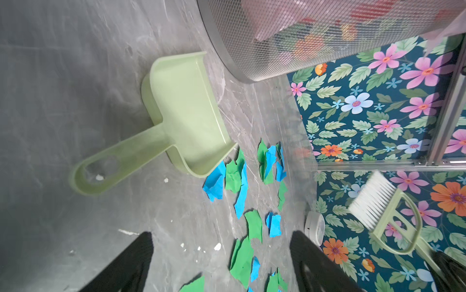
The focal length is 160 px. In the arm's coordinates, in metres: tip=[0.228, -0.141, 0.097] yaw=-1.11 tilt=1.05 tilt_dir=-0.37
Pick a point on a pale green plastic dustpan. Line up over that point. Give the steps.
Pale green plastic dustpan: at (188, 133)
Going straight down, the gripper lands at: (143, 218)
Error right in the picture ≈ 0.047 m
Error up in the picture ≈ 0.084 m
Picture right, in the arm's axes = (cos(yaw), sin(yaw)) = (cos(-1.11), sin(-1.11)) = (0.445, -0.896)
Picture up, in the arm's axes = (-sin(yaw), cos(yaw)) = (0.896, 0.445)
Move = error right × picture right + error up × picture up = 0.047 × (0.445, -0.896) + 0.084 × (0.896, 0.445) = (0.096, -0.005) m
Target = tip + move = (0.228, -0.141) + (0.096, -0.005) = (0.324, -0.146) m
Distance to move = √(0.096² + (-0.005)²) = 0.096 m
Already lined up (within 0.02 m)? 0.096 ≥ 0.02, so no
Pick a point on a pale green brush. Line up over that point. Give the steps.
Pale green brush: at (374, 205)
Going straight down, the gripper lands at: (143, 218)
Error right in the picture ≈ 0.267 m
Error up in the picture ≈ -0.007 m, ignoring height (the point only appears above the landing spot because of the viewpoint)
Picture right, in the arm's axes = (cos(yaw), sin(yaw)) = (cos(-1.11), sin(-1.11)) = (0.445, -0.896)
Picture up, in the arm's axes = (-sin(yaw), cos(yaw)) = (0.896, 0.445)
Move = error right × picture right + error up × picture up = 0.267 × (0.445, -0.896) + (-0.007) × (0.896, 0.445) = (0.113, -0.242) m
Target = tip + move = (0.228, -0.141) + (0.113, -0.242) = (0.341, -0.383) m
Distance to move = √(0.113² + (-0.242)²) = 0.267 m
Already lined up (within 0.02 m)? 0.267 ≥ 0.02, so no
